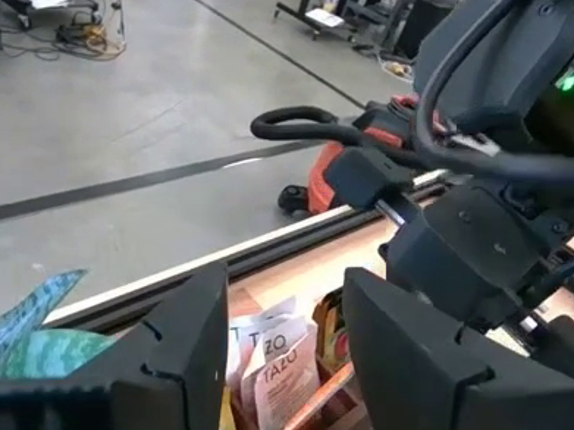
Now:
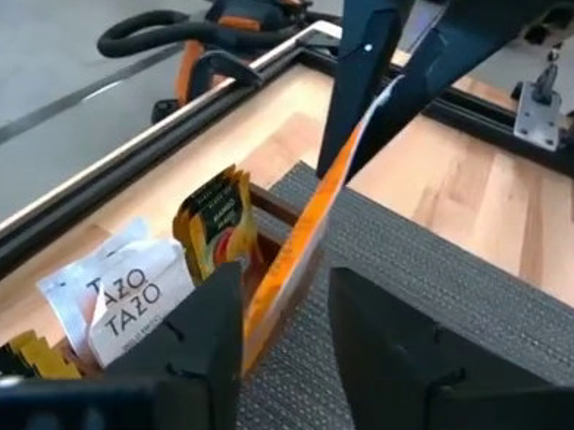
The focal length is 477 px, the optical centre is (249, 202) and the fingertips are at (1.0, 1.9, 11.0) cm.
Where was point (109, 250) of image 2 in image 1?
[269, 314]
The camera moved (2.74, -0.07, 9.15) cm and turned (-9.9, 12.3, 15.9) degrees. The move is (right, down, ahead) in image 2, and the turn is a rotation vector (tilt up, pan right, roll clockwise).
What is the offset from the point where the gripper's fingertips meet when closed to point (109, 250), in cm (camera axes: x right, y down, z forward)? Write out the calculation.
Match in image 1: (269, 314)
Lens distortion: small
Without the rotation = (269, 314) rotated by (9.9, -12.3, -15.9) degrees = (186, 235)
Shift in x = 186 − 109 = 77 px
Pixels from centre = 186 − 249 = -63 px
Depth = (focal length × move right − pixels from centre × move ahead) / shift = (477 × 2.74 − (-63) × 9.15) / 77 = (1306.98 − (-576.45)) / 77 = 1883.43 / 77 = 24.5 cm
Right of the camera = (x − centre x) × depth / focal length = (109 − 249) × 24.5 / 477 = -7.2 cm
Down from the camera = (y − centre y) × depth / focal length = (250 − 202) × 24.5 / 477 = 2.5 cm
From the fingertips = (right, down, depth) − fingertips = (-7.2, 2.5, 24.5) − (1.0, 1.9, 11.0) = (-8.2, 0.6, 13.5) cm
If I closed now, would that point be between the fingertips? no
